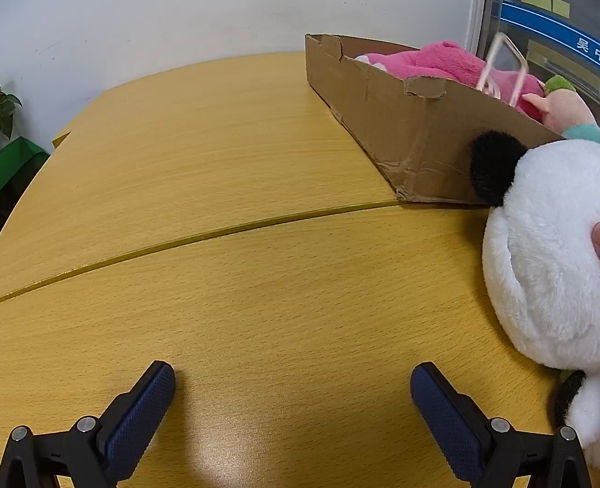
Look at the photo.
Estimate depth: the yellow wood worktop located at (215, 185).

0.198 m

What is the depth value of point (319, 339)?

0.119 m

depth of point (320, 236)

0.163 m

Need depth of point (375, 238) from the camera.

0.164 m

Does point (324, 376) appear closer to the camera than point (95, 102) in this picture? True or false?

true

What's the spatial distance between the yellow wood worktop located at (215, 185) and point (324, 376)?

0.152 m

